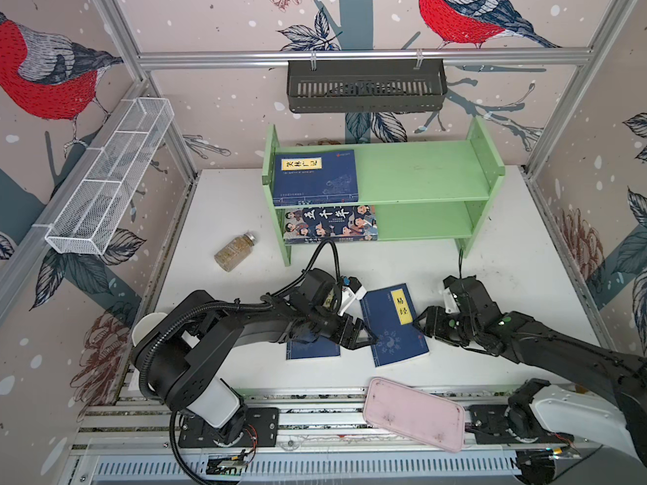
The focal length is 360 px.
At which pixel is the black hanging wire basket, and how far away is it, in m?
(315, 86), 0.953 m
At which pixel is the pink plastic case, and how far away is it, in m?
(430, 417), 0.733 m
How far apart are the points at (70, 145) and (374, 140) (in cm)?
81.4
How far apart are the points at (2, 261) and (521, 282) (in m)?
1.121
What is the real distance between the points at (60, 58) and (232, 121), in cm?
44.9
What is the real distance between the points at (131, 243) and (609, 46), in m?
1.339
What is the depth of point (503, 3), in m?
0.871
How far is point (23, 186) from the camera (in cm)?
64.0
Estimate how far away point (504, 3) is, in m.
0.871
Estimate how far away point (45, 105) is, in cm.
69.6
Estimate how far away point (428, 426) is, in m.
0.723
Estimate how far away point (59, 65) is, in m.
0.727
